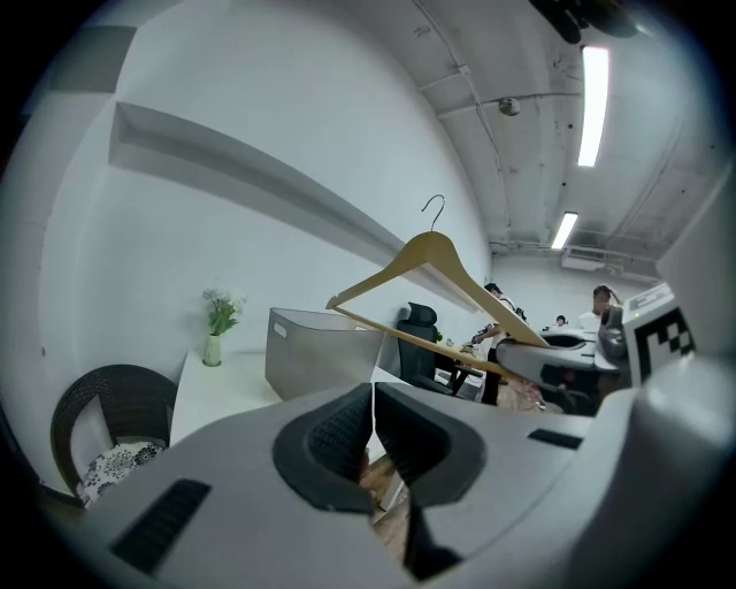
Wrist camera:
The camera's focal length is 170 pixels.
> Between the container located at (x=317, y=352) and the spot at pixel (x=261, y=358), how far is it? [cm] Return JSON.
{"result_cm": 40}
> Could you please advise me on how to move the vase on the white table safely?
Grip the vase gently around its body and keep it upright so that it doesn't tip or spill.
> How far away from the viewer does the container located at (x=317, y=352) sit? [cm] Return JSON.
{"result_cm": 40}
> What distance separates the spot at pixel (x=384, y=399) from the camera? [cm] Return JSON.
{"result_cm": 9}
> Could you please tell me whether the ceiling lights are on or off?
They are on
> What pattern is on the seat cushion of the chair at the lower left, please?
A dark floral pattern on white
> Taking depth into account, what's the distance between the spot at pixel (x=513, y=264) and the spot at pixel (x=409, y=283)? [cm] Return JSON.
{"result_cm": 417}
